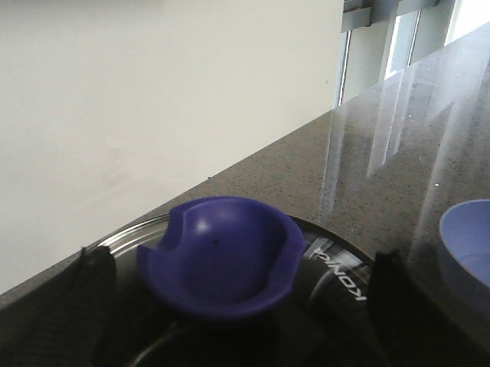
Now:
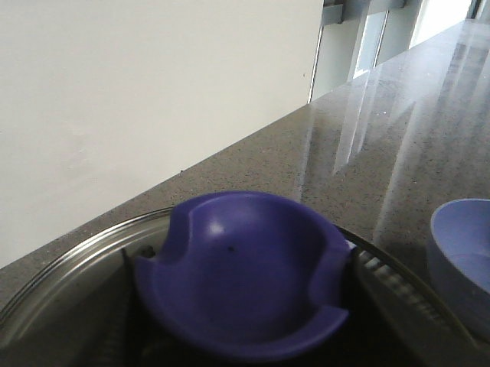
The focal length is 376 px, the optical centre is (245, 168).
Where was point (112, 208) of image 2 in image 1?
[146, 212]
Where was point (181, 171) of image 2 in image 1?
[209, 178]
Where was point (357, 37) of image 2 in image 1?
[386, 38]
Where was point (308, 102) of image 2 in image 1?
[332, 108]
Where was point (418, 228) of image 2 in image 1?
[436, 230]
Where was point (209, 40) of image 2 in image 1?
[231, 57]
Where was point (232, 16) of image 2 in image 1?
[252, 32]
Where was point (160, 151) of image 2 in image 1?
[188, 159]
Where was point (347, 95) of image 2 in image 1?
[372, 99]
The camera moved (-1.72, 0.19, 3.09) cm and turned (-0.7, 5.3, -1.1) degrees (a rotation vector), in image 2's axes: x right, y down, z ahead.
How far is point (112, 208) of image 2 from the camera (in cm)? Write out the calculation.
In image 1: (146, 212)
Lens distortion: small
Corrected for the turn = (146, 212) rotated by (0.7, -5.3, 1.1) degrees = (107, 206)
Disparity in x = 107 - 112 = -5 px, too small to triangulate
Depth by eye ≈ 41.5 cm
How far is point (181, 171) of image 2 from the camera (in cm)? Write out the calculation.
In image 1: (209, 178)
Lens distortion: small
Corrected for the turn = (209, 178) rotated by (0.7, -5.3, 1.1) degrees = (173, 172)
Disparity in x = 173 - 181 = -8 px, too small to triangulate
Depth by eye ≈ 49.8 cm
